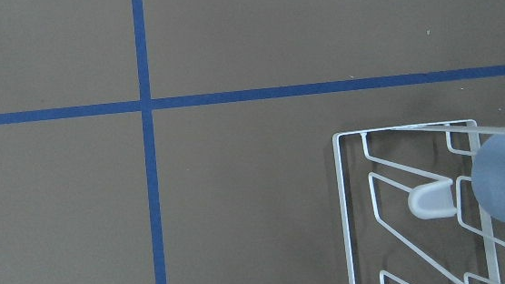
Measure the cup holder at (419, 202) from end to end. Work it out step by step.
Real size ≈ 2.6 cm
Opposite edges: (407, 203), (452, 197)
Apparent size = √((452 - 407)² + (203 - 197)²) = 45 px
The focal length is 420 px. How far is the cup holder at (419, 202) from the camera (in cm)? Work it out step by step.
Depth = focal length × real size / apparent size = 420 × 2.6 / 45 = 24.3 cm
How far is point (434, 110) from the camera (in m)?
0.402
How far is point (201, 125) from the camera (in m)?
0.401
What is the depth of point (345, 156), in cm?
39.8
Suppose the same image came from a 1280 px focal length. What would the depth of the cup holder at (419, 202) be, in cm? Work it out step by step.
Depth = focal length × real size / apparent size = 1280 × 2.6 / 45 = 74.0 cm
